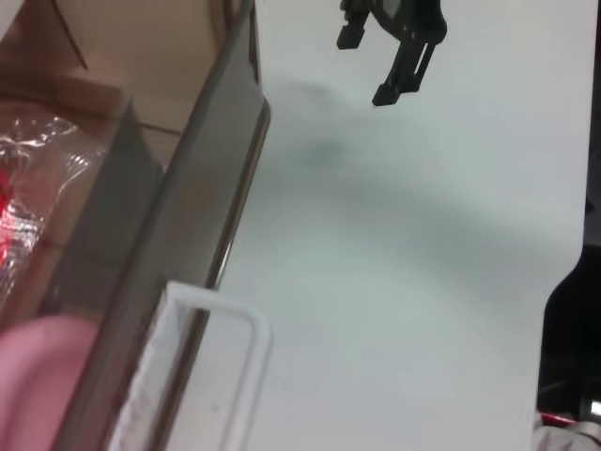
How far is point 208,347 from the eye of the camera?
1.276 feet

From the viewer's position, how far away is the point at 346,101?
43.4 centimetres

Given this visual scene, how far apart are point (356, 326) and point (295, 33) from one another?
0.229 meters

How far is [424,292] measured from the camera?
399mm

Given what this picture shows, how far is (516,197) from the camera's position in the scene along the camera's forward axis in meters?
0.418

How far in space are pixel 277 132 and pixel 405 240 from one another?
12.2 cm

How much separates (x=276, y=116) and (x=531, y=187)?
7.58 inches

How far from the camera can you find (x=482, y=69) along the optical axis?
443mm

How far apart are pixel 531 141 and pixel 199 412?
30.4cm

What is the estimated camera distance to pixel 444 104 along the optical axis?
43.5 cm

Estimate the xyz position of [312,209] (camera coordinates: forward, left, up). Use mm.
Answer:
(412, -9, 17)

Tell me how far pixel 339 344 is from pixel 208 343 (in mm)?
89

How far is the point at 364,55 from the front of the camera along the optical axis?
0.444 m

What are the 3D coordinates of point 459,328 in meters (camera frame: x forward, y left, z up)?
(0.394, -0.109, -0.066)

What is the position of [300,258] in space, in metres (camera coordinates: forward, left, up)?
(0.403, -0.001, -0.019)

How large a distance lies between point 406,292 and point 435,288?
0.067 feet

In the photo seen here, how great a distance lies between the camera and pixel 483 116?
1.421ft

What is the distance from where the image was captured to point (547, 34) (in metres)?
0.452
